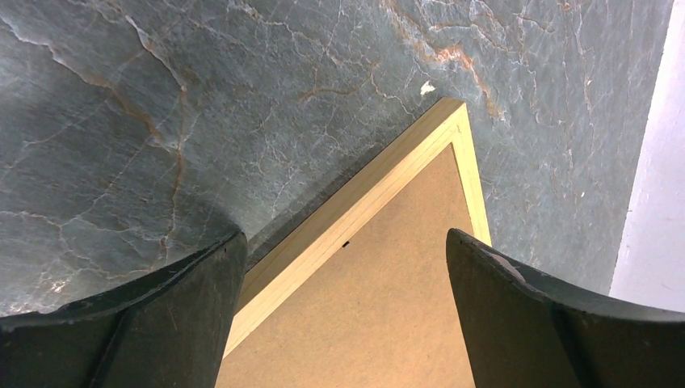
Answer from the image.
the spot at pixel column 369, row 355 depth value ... 234mm
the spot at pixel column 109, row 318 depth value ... 65mm
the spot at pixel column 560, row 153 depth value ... 319mm
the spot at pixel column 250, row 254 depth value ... 158mm
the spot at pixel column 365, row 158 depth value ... 176mm
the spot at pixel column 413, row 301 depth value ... 241mm
